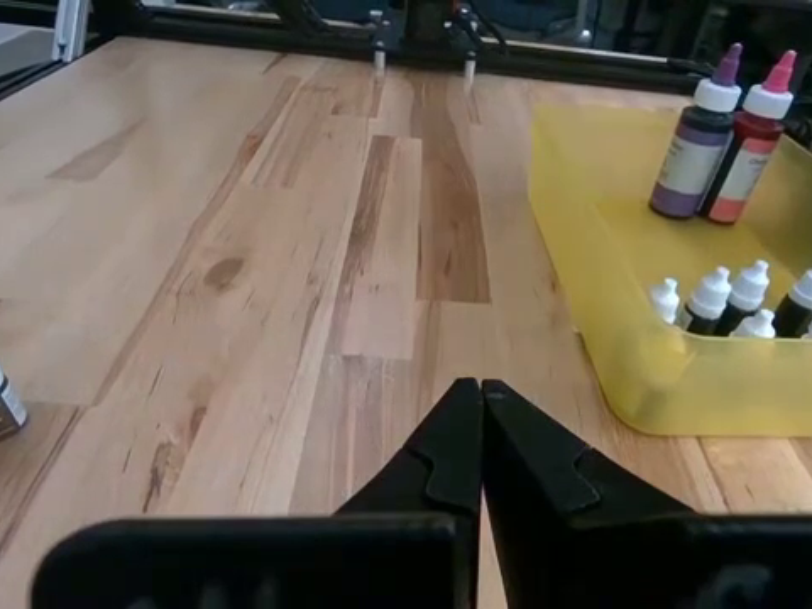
Would cropping away the right half of the photo leave the purple cap at (729, 65) in it?
A: yes
B: no
B
If a pan meant to centre the bottle at (706, 120) went the right way but far too far, which edge of the view would the bottle at (706, 120) drift toward, left or right?
A: left
B: right
A
From the wrist camera's view, if the gripper slides right, is it moving toward or away from the purple cap at (729, 65)?
A: toward
B: away from
A
